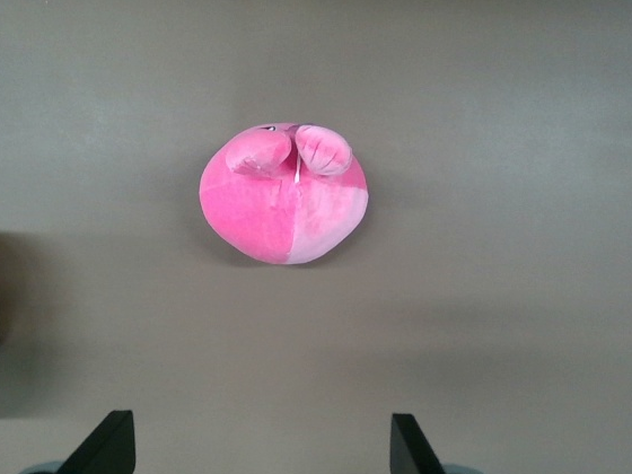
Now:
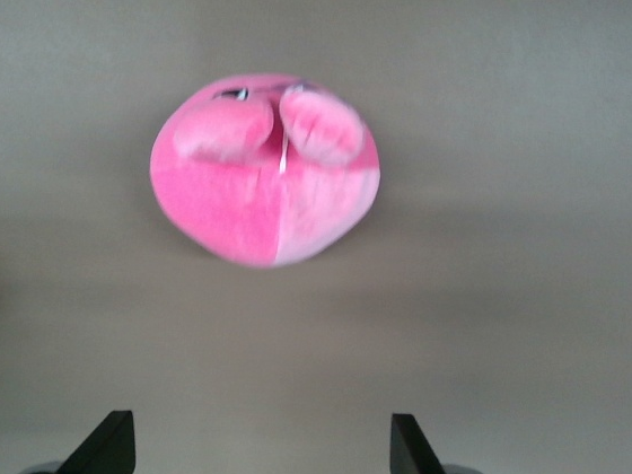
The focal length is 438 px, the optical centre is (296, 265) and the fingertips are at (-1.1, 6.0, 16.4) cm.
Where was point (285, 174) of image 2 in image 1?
[298, 184]
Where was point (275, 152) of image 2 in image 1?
[292, 169]
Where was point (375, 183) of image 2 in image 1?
[364, 198]
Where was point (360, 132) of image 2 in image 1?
[348, 151]
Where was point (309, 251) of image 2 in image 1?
[316, 248]
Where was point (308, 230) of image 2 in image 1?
[315, 228]
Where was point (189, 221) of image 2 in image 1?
[228, 224]
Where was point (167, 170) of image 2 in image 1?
[214, 187]
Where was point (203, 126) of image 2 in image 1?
[247, 146]
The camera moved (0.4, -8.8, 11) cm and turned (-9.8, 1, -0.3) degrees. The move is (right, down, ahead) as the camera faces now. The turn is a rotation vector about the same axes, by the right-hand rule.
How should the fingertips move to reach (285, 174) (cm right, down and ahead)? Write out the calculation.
In image 1: (298, 184)
Lens distortion: small
Corrected for the turn = (298, 184) rotated by (9.8, -1, 0.3) degrees = (291, 103)
Shift in y = 103 - 174 = -71 px
Pixels from centre = 103 - 265 = -162 px
Depth = (focal length * move down - pixels from centre * move ahead) / shift = (438 * (-8.8) - (-162) * 11) / (-71) = (-3854.4 - (-1782)) / (-71) = -2072.4 / (-71) = 29.2 cm
Right of the camera = (x - centre x) * depth / focal length = (285 - 296) * 29.2 / 438 = -0.7 cm
Down from the camera = (y - centre y) * depth / focal length = (174 - 265) * 29.2 / 438 = -6.1 cm
Offset = (right, down, depth) - fingertips = (-0.7, -6.1, 29.2) - (-1.1, 6.0, 16.4) = (0.4, -12.1, 12.8) cm
Would closing now pinch that exact spot? no
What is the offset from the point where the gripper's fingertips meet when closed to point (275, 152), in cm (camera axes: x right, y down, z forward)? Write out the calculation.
In image 1: (292, 169)
Lens distortion: small
Corrected for the turn = (292, 169) rotated by (9.8, -1, 0.3) degrees = (285, 87)
Shift in y = 87 - 152 = -65 px
Pixels from centre = 87 - 265 = -178 px
Depth = (focal length * move down - pixels from centre * move ahead) / shift = (438 * (-8.8) - (-178) * 11) / (-65) = (-3854.4 - (-1958)) / (-65) = -1896.4 / (-65) = 29.2 cm
Right of the camera = (x - centre x) * depth / focal length = (275 - 296) * 29.2 / 438 = -1.4 cm
Down from the camera = (y - centre y) * depth / focal length = (152 - 265) * 29.2 / 438 = -7.5 cm
Offset = (right, down, depth) - fingertips = (-1.4, -7.5, 29.2) - (-1.1, 6.0, 16.4) = (-0.3, -13.5, 12.8) cm
Would closing now pinch that exact spot? no
